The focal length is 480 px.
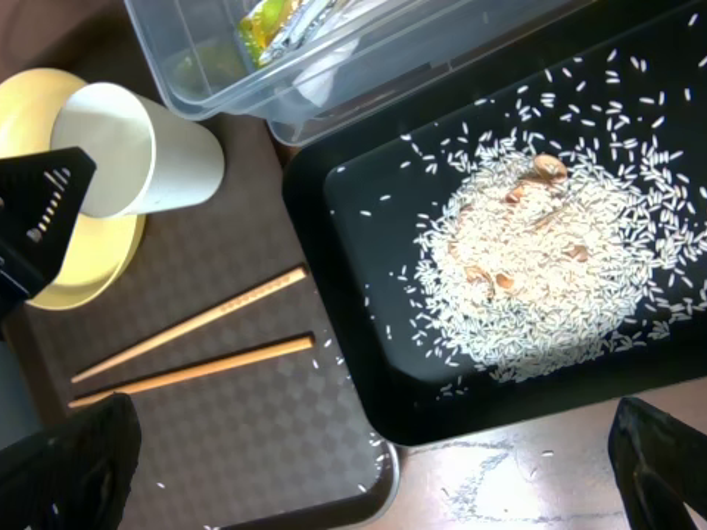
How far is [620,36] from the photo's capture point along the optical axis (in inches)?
9.90

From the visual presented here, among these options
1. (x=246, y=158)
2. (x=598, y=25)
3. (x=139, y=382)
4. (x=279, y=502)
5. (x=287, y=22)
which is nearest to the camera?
(x=598, y=25)

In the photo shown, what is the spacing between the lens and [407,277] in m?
0.306

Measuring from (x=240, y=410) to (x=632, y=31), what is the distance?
0.348m

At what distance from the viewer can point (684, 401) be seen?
10.32 inches

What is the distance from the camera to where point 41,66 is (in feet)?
1.284

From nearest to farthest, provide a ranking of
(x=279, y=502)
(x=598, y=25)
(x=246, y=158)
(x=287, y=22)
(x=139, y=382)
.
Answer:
(x=598, y=25), (x=287, y=22), (x=246, y=158), (x=279, y=502), (x=139, y=382)

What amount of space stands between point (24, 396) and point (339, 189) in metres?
0.350

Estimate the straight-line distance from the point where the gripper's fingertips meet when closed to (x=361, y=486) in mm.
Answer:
266

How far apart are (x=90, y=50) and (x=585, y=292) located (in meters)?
0.396

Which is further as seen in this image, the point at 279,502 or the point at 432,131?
the point at 279,502

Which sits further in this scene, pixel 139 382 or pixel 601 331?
pixel 139 382

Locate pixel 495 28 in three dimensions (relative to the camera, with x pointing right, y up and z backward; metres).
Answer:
(0.081, 0.134, -0.266)

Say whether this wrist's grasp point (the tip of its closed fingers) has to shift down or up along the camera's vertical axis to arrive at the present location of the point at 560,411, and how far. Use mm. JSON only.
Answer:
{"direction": "down", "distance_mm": 44}

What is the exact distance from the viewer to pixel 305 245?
0.996 feet

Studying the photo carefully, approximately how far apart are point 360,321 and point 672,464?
243mm

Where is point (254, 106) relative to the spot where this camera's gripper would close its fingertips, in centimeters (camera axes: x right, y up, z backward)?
(-5.5, 11.8, -15.8)

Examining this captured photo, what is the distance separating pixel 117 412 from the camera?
0.300 ft

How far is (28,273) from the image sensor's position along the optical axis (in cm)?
22.7

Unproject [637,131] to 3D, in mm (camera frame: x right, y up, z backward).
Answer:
(154, 73, -253)

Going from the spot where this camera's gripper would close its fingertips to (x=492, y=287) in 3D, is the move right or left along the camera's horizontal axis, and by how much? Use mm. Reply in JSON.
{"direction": "right", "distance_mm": 82}

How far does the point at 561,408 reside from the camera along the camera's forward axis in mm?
253

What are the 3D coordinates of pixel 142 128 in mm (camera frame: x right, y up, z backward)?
(-125, 81, -286)

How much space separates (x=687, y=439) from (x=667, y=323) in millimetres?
221

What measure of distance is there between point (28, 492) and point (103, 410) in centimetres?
2.2

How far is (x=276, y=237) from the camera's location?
33.4 centimetres

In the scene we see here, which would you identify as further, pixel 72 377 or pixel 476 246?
pixel 72 377
